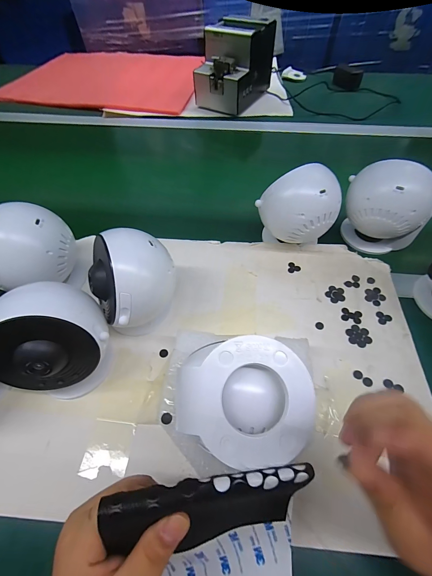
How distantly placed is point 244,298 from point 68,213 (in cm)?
119.5

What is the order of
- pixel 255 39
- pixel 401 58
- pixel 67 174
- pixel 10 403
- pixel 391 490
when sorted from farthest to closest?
pixel 67 174, pixel 401 58, pixel 255 39, pixel 10 403, pixel 391 490

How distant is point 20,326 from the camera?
233 mm

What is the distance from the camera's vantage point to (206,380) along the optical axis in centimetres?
18.8

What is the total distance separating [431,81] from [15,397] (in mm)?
1264

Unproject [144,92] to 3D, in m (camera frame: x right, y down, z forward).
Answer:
(-0.220, -0.608, 0.846)

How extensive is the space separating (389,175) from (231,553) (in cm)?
42.8

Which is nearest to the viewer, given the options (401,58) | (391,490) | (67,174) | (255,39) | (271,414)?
(391,490)

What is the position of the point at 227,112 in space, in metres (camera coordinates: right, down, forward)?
(0.029, -0.435, 0.674)

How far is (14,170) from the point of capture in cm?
115.3

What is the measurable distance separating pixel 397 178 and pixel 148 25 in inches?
38.77

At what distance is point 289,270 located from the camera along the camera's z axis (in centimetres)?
39.8

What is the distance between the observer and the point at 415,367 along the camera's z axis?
1.039 feet

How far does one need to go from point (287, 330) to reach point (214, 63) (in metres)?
0.65

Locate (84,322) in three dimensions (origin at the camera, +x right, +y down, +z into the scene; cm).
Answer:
(-12.0, 3.2, 24.9)

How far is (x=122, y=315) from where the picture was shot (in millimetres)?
269

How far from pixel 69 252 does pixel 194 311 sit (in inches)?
6.75

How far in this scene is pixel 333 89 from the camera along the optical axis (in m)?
0.74

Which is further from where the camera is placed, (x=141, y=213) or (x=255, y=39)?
(x=141, y=213)

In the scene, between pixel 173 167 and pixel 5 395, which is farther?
pixel 173 167

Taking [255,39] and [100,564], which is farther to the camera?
[255,39]

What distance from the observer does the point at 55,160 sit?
1117mm

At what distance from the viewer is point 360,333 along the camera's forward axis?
34.1 centimetres
